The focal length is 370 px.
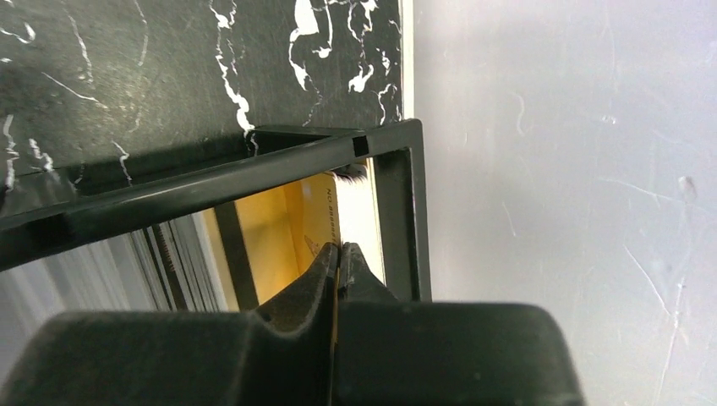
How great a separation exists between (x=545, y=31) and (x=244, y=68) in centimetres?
17.2

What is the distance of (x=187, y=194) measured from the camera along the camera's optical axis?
10.0 centimetres

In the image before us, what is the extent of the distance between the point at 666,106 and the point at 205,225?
0.749ft

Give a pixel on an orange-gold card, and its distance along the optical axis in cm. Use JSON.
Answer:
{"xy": [270, 228], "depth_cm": 18.8}

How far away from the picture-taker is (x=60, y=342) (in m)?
0.031

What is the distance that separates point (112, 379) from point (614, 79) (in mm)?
239

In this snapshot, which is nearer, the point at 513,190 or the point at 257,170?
the point at 257,170

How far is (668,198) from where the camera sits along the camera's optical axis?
0.609ft

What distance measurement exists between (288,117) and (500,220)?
16.7 centimetres

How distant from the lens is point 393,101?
245mm

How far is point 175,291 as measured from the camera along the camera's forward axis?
16.4cm

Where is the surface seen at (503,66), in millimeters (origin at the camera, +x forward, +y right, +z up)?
(237, 94, 91)

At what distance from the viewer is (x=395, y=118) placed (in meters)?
0.249

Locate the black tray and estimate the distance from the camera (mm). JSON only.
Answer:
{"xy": [397, 169], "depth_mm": 152}

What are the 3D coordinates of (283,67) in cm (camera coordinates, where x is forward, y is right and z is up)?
(18.9, -3.9, 7.2)

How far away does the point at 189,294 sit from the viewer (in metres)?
0.169

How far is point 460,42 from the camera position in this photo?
10.13 inches

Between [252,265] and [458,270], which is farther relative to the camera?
[458,270]

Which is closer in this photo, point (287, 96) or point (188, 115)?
point (188, 115)
